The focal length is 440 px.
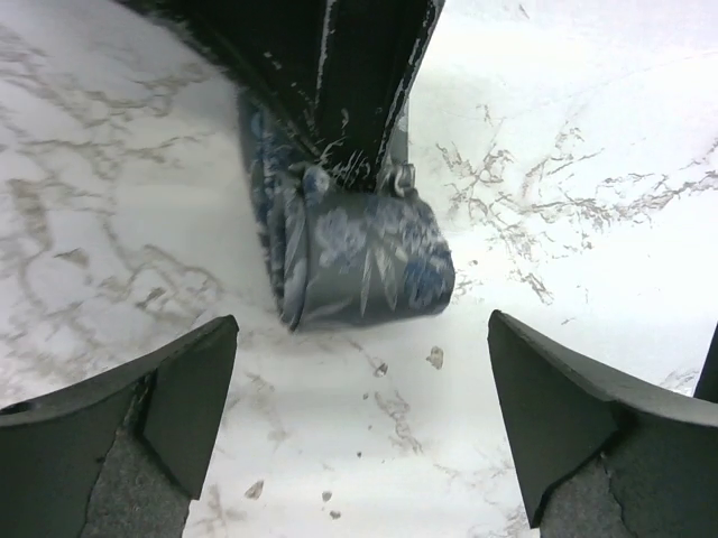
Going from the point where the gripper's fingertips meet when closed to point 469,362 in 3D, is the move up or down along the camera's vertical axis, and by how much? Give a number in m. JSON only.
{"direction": "down", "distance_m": 0.023}

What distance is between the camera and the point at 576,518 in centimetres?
8.9

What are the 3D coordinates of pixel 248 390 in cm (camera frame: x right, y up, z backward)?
(-5.0, -5.2, -18.9)

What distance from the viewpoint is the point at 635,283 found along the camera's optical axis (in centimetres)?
20.0

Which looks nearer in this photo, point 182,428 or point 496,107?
point 182,428

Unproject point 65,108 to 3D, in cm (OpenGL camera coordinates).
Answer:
(-10.4, 5.6, -15.1)

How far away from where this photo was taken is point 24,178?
15.5 cm

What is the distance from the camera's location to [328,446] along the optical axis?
202 millimetres

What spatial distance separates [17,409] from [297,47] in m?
0.098

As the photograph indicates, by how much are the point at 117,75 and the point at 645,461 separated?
0.595ft

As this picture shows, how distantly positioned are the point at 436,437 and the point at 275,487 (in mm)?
79

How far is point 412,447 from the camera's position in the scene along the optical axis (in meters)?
0.208

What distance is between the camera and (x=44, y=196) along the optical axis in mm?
158

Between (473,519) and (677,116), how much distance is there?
211 millimetres

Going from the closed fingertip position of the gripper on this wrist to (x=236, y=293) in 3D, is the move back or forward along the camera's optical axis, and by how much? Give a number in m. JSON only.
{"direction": "forward", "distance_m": 0.027}

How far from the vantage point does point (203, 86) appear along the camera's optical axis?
15.5cm

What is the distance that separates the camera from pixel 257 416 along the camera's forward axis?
19.3 centimetres

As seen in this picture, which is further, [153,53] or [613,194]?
[613,194]

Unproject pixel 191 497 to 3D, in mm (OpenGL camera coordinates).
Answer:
(-44, -58, -111)

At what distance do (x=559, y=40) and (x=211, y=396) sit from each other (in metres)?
0.175

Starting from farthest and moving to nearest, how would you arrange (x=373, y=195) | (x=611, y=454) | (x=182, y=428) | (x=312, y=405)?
1. (x=312, y=405)
2. (x=373, y=195)
3. (x=182, y=428)
4. (x=611, y=454)

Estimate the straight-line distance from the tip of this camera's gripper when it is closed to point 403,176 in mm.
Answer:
55

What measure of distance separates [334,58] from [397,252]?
5.8 centimetres

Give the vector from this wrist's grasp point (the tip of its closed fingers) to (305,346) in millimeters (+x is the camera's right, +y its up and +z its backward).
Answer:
(-24, -14, -38)

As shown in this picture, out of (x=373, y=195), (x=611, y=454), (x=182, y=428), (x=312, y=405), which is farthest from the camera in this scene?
(x=312, y=405)

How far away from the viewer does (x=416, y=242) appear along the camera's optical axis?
140mm

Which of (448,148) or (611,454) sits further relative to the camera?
(448,148)
